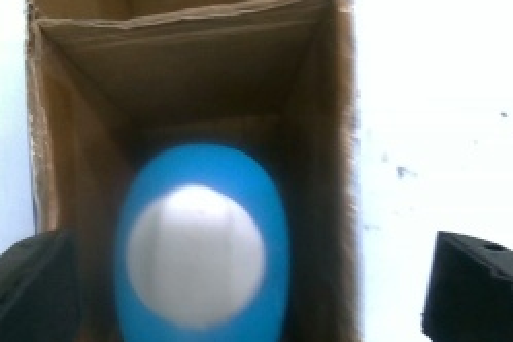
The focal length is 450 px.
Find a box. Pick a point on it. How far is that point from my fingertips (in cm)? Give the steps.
Where the fingertips would meet: at (244, 252), depth ~ 11.4 cm
Box: at (178, 58), depth ~ 17.0 cm
Ahead = object depth - fingertip depth = 17.0 - 11.4 = 5.6 cm
Right of the fingertips ~ -2.0 cm
Down from the fingertips ~ -7.0 cm
Straight-line distance = sqrt(ahead**2 + right**2 + down**2) = sqrt(5.6**2 + (-2.0)**2 + (-7.0)**2) = 9.2 cm
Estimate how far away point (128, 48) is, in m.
0.155
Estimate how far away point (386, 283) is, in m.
0.292
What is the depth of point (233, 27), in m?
0.147
